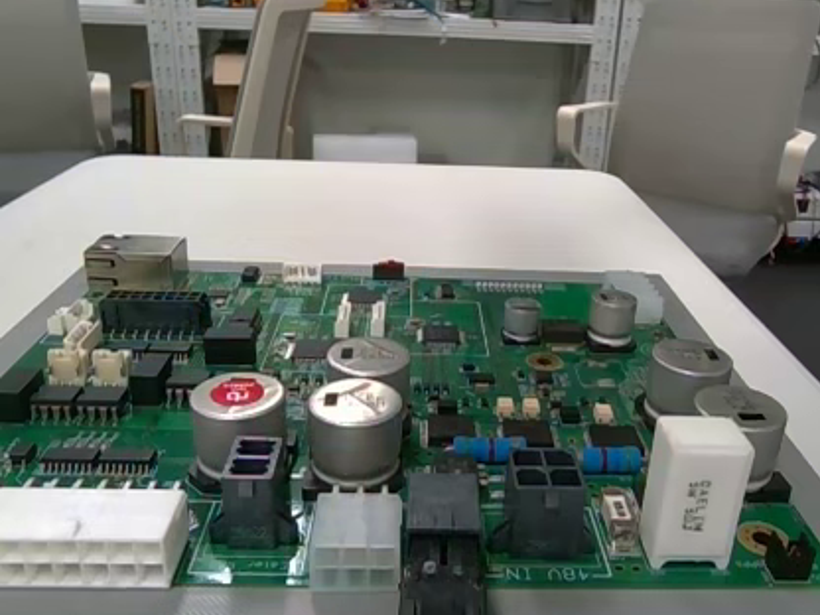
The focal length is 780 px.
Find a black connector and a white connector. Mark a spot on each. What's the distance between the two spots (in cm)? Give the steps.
Black connector: pixel (444, 507), depth ≈ 12.6 cm
White connector: pixel (355, 543), depth ≈ 12.1 cm
Difference in the image plane ≈ 1.5 cm
Depth difference = 12.6 − 12.1 = 0.5 cm
Distance = √(difference in the image plane² + depth difference²) = √(1.5² + 0.5²) = 1.6 cm
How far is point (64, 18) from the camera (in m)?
2.050
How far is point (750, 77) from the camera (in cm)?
182.1
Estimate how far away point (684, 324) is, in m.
0.230
